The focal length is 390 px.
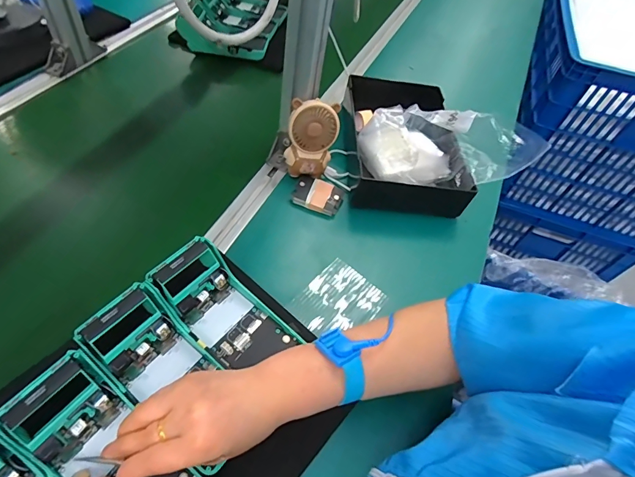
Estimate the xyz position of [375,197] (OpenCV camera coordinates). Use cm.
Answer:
(7.7, -5.5, 53.5)

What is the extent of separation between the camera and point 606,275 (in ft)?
3.783

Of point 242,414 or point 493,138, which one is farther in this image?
point 493,138

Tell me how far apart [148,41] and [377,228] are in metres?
0.595

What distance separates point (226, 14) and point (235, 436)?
2.666 ft

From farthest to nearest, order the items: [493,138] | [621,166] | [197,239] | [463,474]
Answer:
[621,166] > [493,138] > [197,239] > [463,474]

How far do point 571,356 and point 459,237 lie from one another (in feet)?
1.145

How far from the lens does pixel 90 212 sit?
0.670 metres

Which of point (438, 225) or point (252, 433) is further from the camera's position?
point (438, 225)

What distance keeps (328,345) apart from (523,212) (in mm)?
949

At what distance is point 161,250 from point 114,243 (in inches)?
3.32

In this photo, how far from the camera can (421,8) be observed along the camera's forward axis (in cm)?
127.8

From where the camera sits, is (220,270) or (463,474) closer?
(463,474)

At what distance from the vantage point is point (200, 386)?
29.8cm

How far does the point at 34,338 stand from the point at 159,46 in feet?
1.927

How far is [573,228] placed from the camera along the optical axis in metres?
1.094

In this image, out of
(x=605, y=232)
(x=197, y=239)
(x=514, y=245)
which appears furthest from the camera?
(x=514, y=245)

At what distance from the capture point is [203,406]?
282 mm

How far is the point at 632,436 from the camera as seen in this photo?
175mm

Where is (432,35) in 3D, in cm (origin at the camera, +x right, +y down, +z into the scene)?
(37.0, -66.1, 130.5)

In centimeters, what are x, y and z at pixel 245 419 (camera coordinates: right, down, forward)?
(-5.6, 13.9, 29.4)

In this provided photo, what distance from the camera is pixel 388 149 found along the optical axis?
534 mm

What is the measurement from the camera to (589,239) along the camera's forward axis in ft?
3.619
